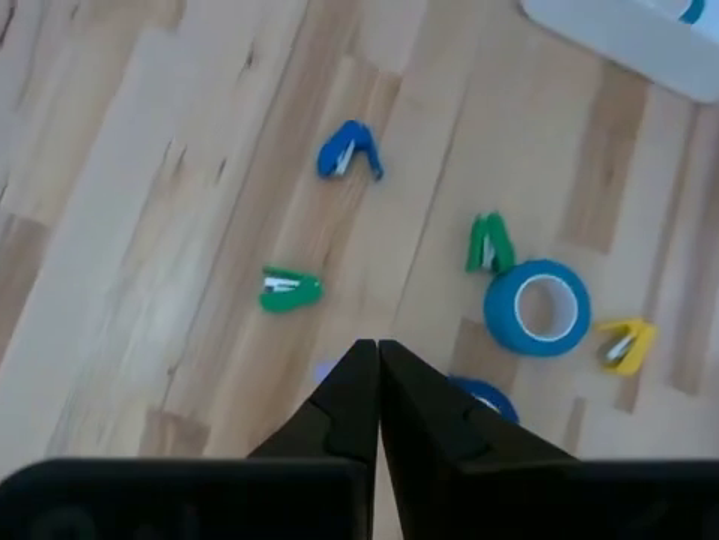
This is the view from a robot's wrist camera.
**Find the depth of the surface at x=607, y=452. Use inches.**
Roughly 13.1 in.

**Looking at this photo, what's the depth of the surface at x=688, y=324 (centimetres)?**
Roughly 35.3 cm.

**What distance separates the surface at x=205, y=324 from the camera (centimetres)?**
Roughly 29.9 cm.

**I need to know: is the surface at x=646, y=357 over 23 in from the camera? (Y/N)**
N.

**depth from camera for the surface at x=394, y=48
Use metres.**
Roughly 0.343 m.

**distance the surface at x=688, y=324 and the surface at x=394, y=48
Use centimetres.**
Roughly 28.5 cm.

